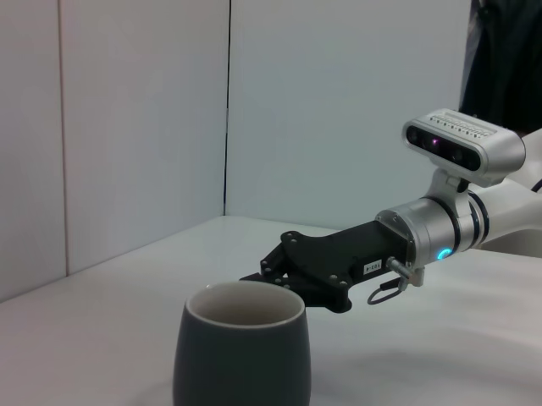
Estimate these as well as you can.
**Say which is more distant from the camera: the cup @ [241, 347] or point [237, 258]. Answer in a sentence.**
Point [237, 258] is deeper.

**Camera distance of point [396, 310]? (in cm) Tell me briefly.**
Estimated at 57.1 cm.

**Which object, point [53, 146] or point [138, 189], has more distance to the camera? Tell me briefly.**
Farther: point [138, 189]

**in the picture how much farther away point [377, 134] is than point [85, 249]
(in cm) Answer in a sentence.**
Point [377, 134] is 22.0 cm farther back.

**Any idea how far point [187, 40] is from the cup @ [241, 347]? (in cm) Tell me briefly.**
approx 61.4 cm

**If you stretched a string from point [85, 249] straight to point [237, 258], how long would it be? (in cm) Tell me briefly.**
Roughly 20.7 cm.

